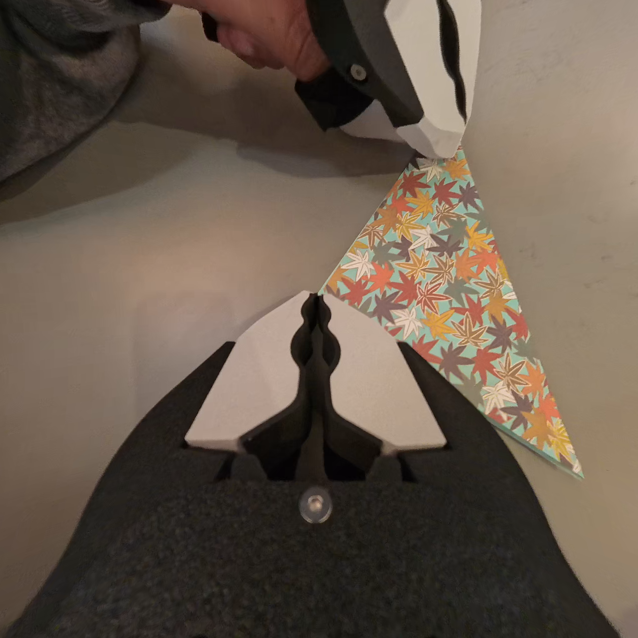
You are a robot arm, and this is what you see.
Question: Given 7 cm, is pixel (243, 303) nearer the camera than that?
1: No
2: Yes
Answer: 1: No

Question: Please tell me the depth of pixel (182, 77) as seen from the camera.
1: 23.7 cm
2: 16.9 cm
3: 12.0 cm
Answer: 2: 16.9 cm

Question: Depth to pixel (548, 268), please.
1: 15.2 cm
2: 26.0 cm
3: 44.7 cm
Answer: 1: 15.2 cm

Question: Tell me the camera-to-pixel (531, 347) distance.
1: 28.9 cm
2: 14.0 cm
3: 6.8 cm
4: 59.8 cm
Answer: 2: 14.0 cm

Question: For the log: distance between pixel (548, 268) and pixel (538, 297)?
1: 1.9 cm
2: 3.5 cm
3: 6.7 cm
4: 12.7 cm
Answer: 1: 1.9 cm

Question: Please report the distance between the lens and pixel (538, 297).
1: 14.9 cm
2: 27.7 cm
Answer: 1: 14.9 cm

